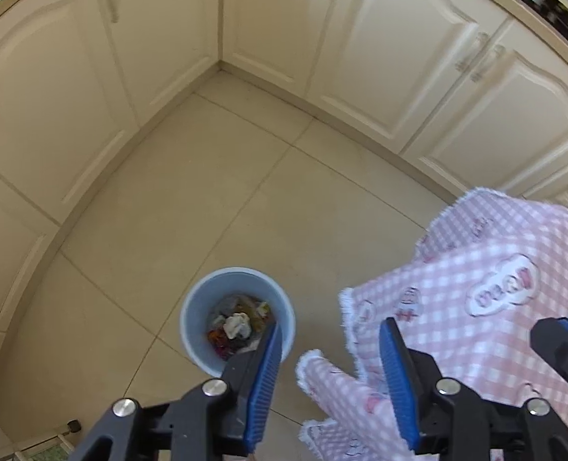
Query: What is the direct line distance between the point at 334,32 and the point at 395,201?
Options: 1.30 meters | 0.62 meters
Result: 0.62 meters
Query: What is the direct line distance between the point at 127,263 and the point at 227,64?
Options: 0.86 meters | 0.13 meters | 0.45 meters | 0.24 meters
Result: 0.86 meters
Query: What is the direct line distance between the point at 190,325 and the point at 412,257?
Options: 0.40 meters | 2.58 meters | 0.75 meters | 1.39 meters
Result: 0.75 meters
